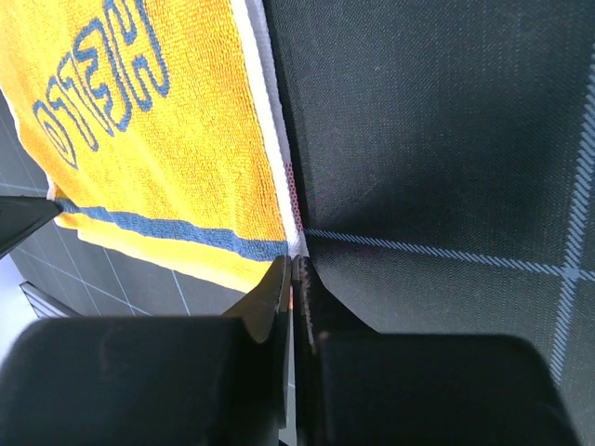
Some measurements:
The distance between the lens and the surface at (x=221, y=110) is 5.5 inches.
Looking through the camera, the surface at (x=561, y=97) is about 3.3 inches away.
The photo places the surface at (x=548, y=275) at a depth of 4.0 inches.
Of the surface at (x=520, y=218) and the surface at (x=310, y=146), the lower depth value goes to the surface at (x=520, y=218).
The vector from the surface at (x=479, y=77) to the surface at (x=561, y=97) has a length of 0.7 inches.
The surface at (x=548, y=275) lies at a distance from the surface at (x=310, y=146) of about 3.3 inches.
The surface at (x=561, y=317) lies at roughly 4.1 inches from the camera.
